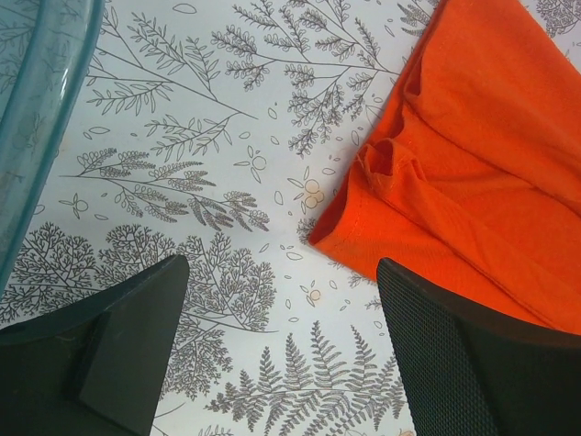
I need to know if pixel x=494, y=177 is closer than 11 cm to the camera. No
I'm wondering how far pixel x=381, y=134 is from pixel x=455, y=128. 0.057 m
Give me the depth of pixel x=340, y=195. 0.226 m
